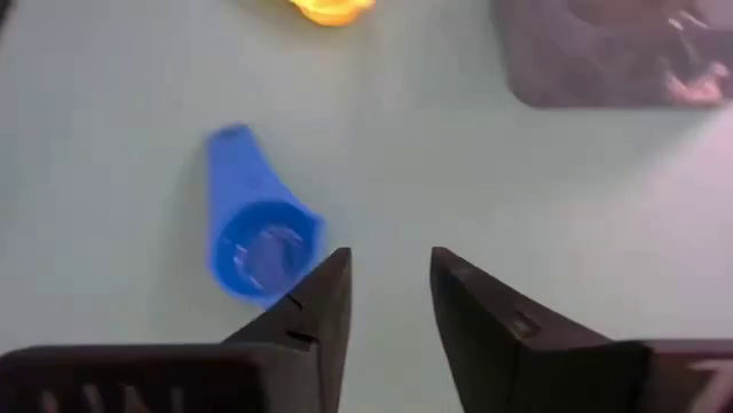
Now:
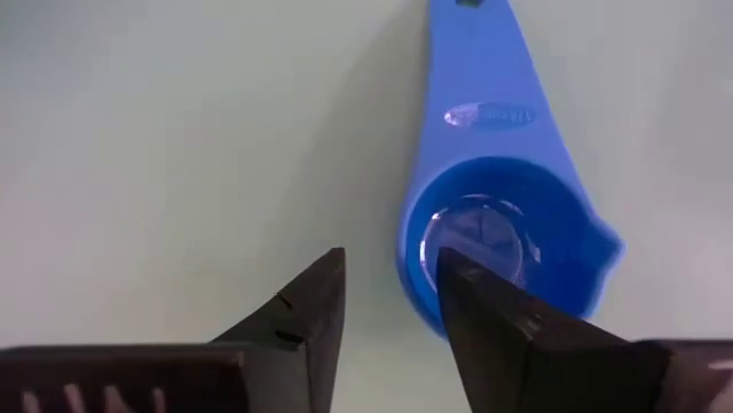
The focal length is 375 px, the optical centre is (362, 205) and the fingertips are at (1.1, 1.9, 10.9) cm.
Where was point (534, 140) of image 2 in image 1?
[269, 189]
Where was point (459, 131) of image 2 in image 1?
[231, 196]
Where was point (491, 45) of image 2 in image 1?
[243, 151]
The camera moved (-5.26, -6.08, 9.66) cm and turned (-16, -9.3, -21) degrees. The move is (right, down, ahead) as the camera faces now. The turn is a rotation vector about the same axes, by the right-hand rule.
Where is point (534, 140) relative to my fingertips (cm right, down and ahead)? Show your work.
In image 1: (269, 189)
Lens distortion: small
With the camera's turn undone = (269, 189) rotated by (16, 9.3, 21) degrees = (359, 61)
Disparity in x = 359 - 534 = -175 px
Pixels from centre = 359 - 362 = -3 px
Depth = (focal length * move right - pixels from centre * move ahead) / disparity = (375 * (-5.26) - (-3) * 9.66) / (-175) = (-1972.5 - (-28.98)) / (-175) = -1943.52 / (-175) = 11.1 cm
Right of the camera = (x - centre x) * depth / focal length = (534 - 362) * 11.1 / 375 = 5.1 cm
Down from the camera = (y - centre y) * depth / focal length = (140 - 205) * 11.1 / 375 = -1.9 cm
Offset = (right, down, depth) - fingertips = (5.1, -1.9, 11.1) - (1.1, 1.9, 10.9) = (4.0, -3.8, 0.2) cm
Between the fingers? no
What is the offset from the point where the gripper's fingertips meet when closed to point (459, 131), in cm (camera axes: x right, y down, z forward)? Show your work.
In image 1: (231, 196)
Lens distortion: small
With the camera's turn undone = (231, 196) rotated by (16, 9.3, 21) degrees = (321, 55)
Disparity in x = 321 - 459 = -138 px
Pixels from centre = 321 - 362 = -41 px
Depth = (focal length * move right - pixels from centre * move ahead) / disparity = (375 * (-5.26) - (-41) * 9.66) / (-138) = (-1972.5 - (-396.06)) / (-138) = -1576.44 / (-138) = 11.4 cm
Right of the camera = (x - centre x) * depth / focal length = (459 - 362) * 11.4 / 375 = 2.9 cm
Down from the camera = (y - centre y) * depth / focal length = (131 - 205) * 11.4 / 375 = -2.2 cm
Offset = (right, down, depth) - fingertips = (2.9, -2.2, 11.4) - (1.1, 1.9, 10.9) = (1.8, -4.1, 0.5) cm
Between the fingers? no
